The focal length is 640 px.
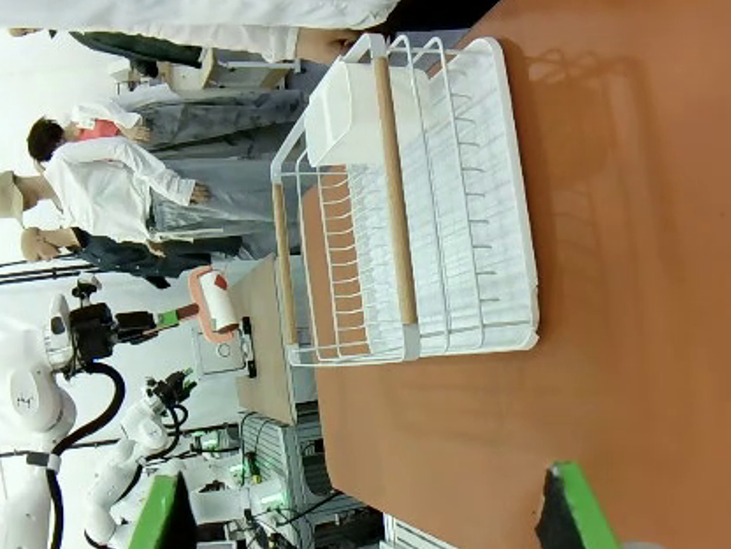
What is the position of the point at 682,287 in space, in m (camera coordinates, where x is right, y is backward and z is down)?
(0.234, -0.430, 0.006)

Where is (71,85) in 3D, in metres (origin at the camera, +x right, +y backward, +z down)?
(-1.619, -3.169, -1.069)

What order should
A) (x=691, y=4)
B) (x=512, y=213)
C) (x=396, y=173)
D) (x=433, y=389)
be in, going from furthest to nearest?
(x=433, y=389) → (x=512, y=213) → (x=396, y=173) → (x=691, y=4)

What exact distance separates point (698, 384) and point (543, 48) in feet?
1.101

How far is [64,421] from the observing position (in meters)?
1.010

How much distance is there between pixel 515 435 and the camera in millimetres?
653

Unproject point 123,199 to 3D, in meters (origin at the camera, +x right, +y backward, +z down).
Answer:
(-0.816, -2.045, -0.262)

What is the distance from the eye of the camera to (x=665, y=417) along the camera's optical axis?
45.0 cm

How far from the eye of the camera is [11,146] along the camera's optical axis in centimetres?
298.9

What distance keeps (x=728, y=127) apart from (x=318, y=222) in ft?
3.221

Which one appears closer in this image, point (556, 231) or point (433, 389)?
point (556, 231)

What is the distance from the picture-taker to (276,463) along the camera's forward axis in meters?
2.097

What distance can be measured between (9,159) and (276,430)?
7.022 ft

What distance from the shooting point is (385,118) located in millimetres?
557

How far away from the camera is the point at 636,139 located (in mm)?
464

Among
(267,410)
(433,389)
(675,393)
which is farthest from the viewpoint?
(267,410)

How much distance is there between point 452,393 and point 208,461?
7.463 ft

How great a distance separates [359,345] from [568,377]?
56.2 cm

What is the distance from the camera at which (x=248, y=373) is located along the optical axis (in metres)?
2.392

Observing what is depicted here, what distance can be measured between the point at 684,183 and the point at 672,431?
189 millimetres

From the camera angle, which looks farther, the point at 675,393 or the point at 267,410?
the point at 267,410

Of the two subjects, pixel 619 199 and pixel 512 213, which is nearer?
pixel 619 199

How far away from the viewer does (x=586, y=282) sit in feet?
1.766
